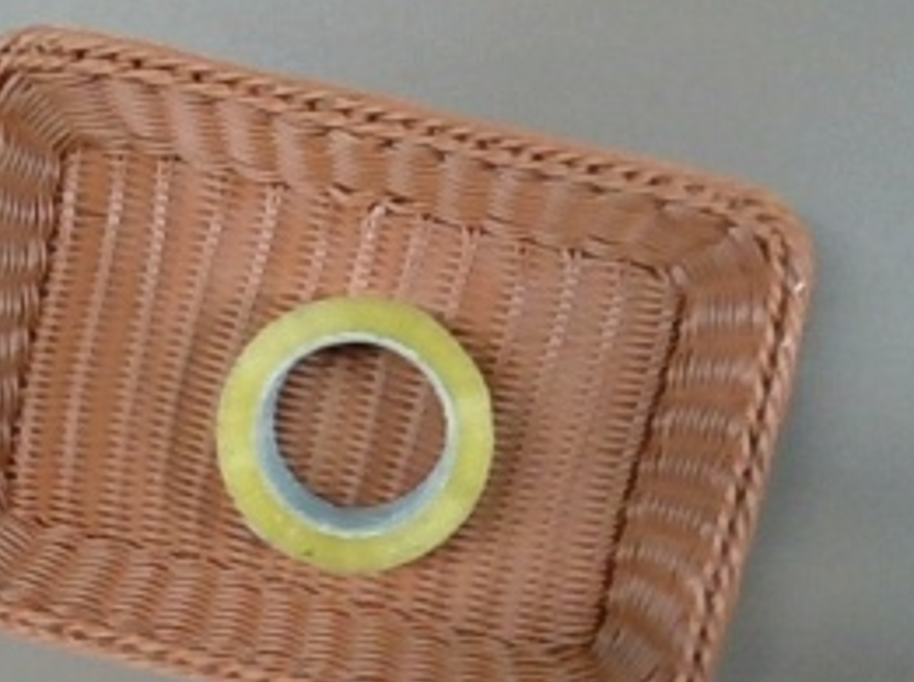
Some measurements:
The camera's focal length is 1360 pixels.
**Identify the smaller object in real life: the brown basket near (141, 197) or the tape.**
The tape

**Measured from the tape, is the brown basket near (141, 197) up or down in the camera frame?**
Up

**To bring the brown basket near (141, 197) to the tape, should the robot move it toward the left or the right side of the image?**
Right

